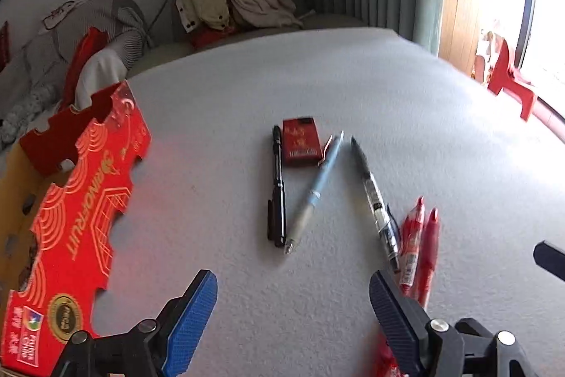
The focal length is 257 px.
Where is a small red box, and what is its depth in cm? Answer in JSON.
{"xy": [301, 142], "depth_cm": 23.0}
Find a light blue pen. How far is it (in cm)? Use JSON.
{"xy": [316, 190], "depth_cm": 19.6}
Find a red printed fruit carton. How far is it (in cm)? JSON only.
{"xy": [87, 215], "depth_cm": 15.1}
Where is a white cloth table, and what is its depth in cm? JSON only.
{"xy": [445, 123], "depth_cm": 26.1}
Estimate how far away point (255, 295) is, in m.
0.16
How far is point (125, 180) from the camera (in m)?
0.21
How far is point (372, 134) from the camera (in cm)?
25.1
